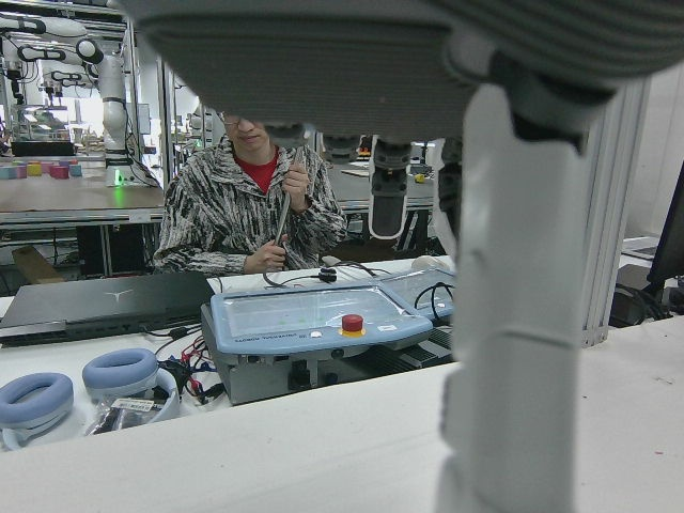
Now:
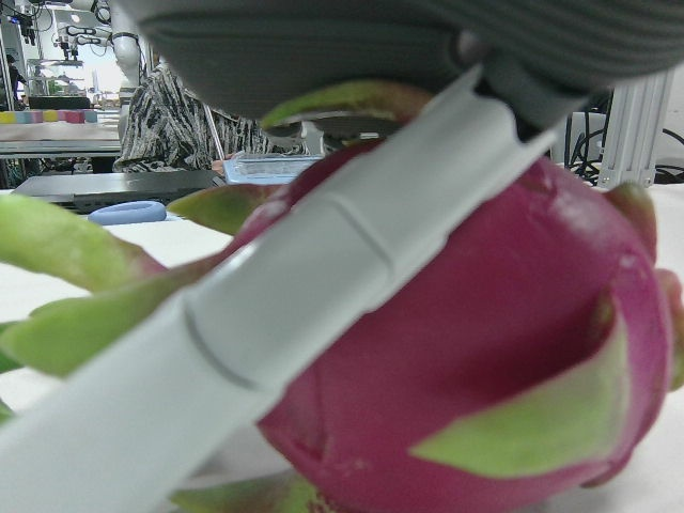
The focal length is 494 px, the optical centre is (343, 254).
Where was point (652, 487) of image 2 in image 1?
out of view
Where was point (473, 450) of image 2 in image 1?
out of view
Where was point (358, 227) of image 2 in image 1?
out of view
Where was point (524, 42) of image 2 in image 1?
on the gripper
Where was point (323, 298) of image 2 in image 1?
out of view
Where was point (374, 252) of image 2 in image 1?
out of view
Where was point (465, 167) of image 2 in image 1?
out of view
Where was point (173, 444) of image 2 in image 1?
out of view
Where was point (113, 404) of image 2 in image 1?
out of view
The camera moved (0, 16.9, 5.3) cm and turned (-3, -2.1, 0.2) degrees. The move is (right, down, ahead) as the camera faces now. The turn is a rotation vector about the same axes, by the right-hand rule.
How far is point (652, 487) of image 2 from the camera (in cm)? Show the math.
In image 1: out of view, so can't triangulate
Estimated depth ≈ 15.1 cm
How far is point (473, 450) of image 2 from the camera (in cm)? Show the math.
In image 1: out of view, so can't triangulate
Estimated depth ≈ 8.3 cm
